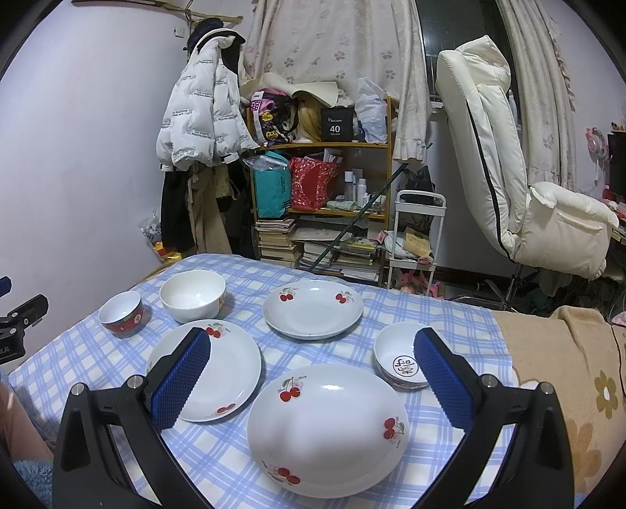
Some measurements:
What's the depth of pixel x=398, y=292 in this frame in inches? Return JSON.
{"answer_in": 20.7}
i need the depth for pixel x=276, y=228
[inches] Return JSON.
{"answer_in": 48.1}
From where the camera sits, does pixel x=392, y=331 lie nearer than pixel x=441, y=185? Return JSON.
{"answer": true}
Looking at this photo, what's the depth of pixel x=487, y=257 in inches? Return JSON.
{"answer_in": 46.2}
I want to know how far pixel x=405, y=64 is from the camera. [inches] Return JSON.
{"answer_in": 27.7}
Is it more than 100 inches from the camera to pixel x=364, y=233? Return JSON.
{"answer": false}
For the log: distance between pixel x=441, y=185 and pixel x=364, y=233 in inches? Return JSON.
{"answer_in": 20.3}
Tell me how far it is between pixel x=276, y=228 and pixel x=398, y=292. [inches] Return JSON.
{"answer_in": 32.5}
